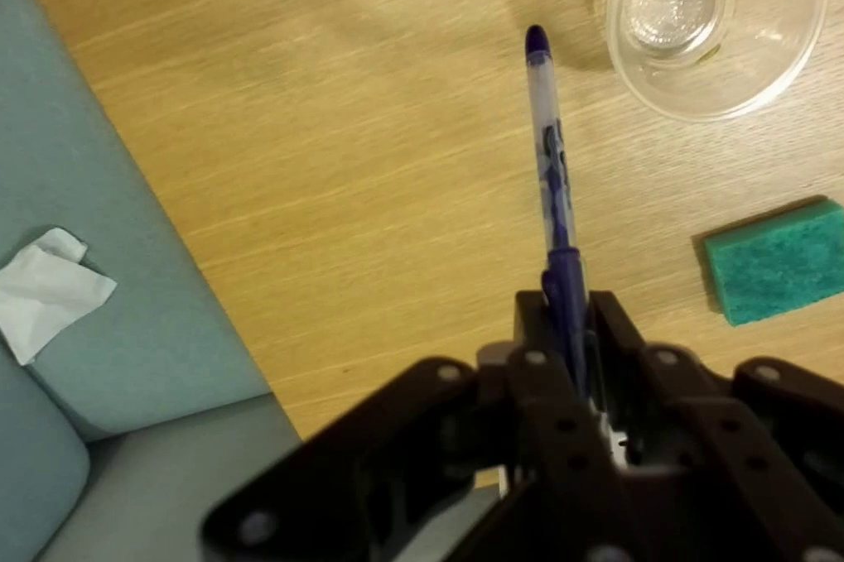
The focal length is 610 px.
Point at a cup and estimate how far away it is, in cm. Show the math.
Position in the image: (716, 40)
Edges: (607, 43), (815, 43)
Size in the image = 815 − 607 = 208 px
Real size ≈ 11.8 cm
Depth = focal length × real size / size in the image = 610 × 11.8 / 208 = 34.6 cm
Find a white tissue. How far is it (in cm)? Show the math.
Position in the image: (41, 292)
Edges: (13, 255), (70, 326)
Size in the image = √((70 − 13)² + (326 − 255)²) = 91 px
Real size ≈ 10.0 cm
Depth = focal length × real size / size in the image = 610 × 10.0 / 91 = 67.0 cm
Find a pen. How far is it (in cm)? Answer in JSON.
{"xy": [555, 165], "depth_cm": 16.9}
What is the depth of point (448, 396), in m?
0.112
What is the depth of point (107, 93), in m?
0.361
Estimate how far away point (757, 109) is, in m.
0.360
